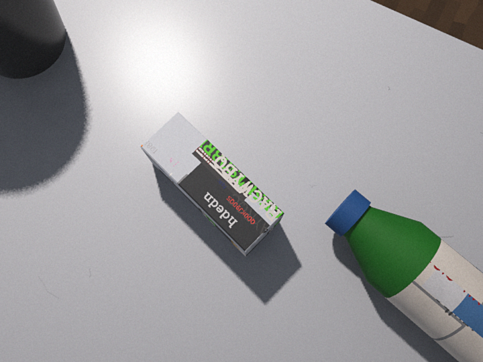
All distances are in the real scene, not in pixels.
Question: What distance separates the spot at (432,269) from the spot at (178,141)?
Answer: approximately 17.2 centimeters

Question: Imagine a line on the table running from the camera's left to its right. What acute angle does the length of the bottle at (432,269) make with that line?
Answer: approximately 42 degrees

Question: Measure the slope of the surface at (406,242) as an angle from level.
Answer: approximately 24 degrees

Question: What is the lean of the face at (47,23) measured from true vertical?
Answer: approximately 7 degrees

